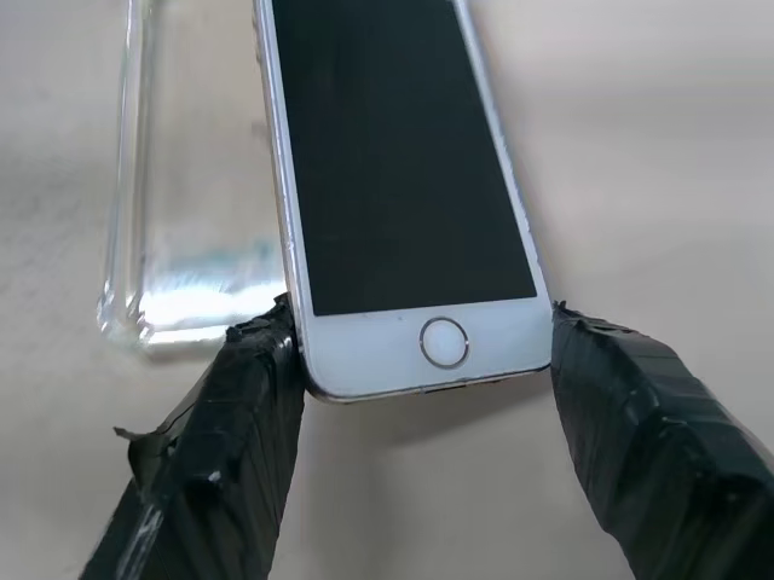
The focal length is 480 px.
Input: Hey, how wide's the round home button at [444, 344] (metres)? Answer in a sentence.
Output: In reality, the round home button at [444, 344] is 0.010 metres wide.
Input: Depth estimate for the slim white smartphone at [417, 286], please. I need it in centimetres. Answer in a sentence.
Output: The slim white smartphone at [417, 286] sits 9.9 centimetres from the camera.
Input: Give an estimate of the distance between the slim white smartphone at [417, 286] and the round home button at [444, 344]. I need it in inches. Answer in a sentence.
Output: As the crow flies, the slim white smartphone at [417, 286] to the round home button at [444, 344] is 0.5 inches.
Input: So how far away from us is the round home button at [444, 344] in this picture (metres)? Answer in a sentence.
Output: The camera is separated from the round home button at [444, 344] by 0.096 metres.
